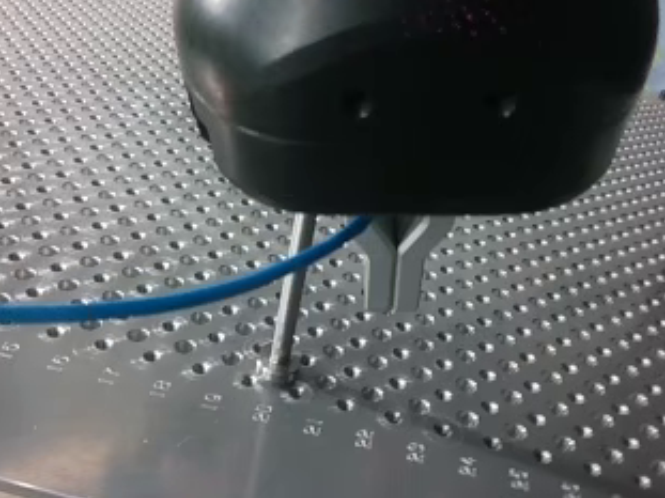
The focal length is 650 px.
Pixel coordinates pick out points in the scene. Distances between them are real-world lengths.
Q1. How far is it from pixel [41, 385] over to pixel [599, 229]? No need to be exact. Tell me briefly.
A1. 355 millimetres

Q2. How far is it from pixel [642, 163] over to pixel [529, 223]? No need to be exact. Tell me briefly.
A2. 207 millimetres

Q3. How far is it from pixel [223, 405] over to pixel [176, 238]? No need to be exact. Tell me briefly.
A3. 116 millimetres

Q4. Find the depth of pixel [176, 313]. No need to be exact. Answer in a sentence.
A4. That's 286 millimetres.

Q5. How much distance separates the camera from pixel [642, 163]? No need to be exact. Tell me briefly.
A5. 566 millimetres.

Q6. Assess if pixel [223, 405] is at a larger distance from the camera than pixel [176, 238].
A6. no

